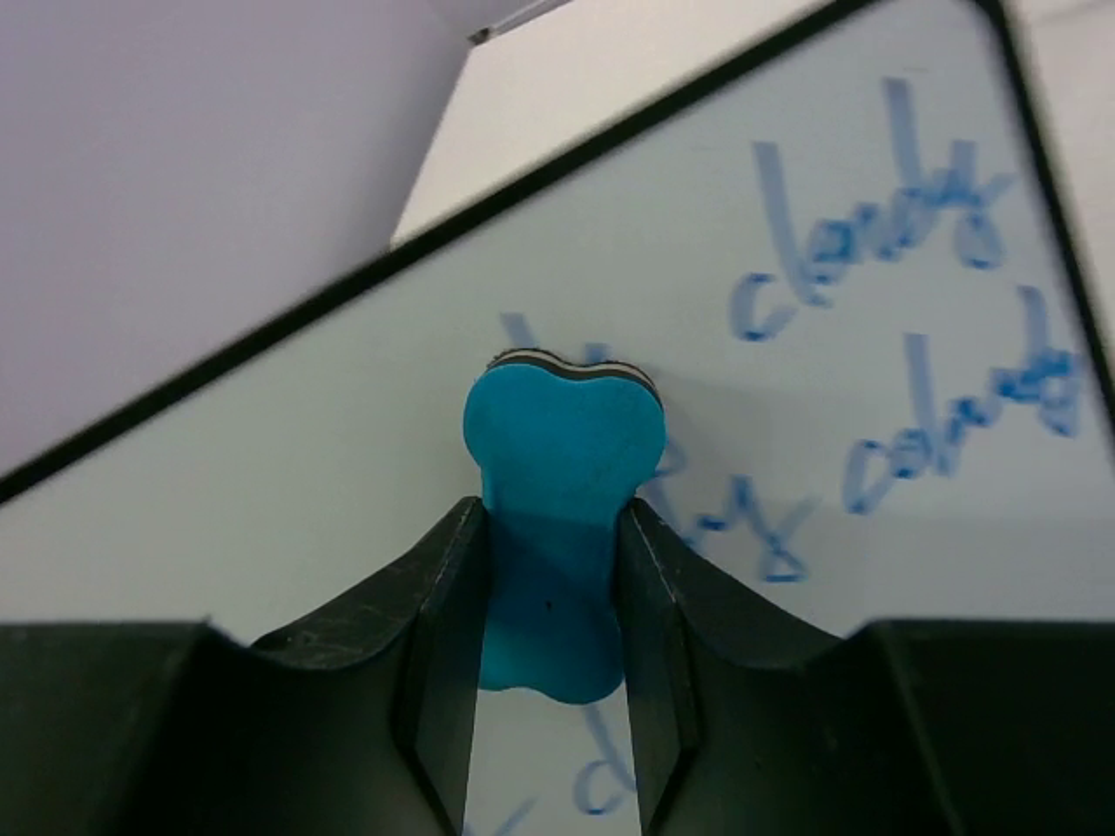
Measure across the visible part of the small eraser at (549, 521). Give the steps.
Physical size ≈ 6.8 cm
Opposite edges: (522, 686), (575, 365)
Size in pixels = √((575 − 522)² + (686 − 365)²) = 325 px
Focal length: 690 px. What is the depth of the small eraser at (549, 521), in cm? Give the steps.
Distance from the camera = focal length × physical size / size in pixels = 690 × 6.8 / 325 = 14.4 cm
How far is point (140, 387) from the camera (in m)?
0.574
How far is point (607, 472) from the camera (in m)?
0.135
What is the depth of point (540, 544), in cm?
13.7
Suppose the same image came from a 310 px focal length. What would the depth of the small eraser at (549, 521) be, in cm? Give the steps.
Distance from the camera = focal length × physical size / size in pixels = 310 × 6.8 / 325 = 6.5 cm
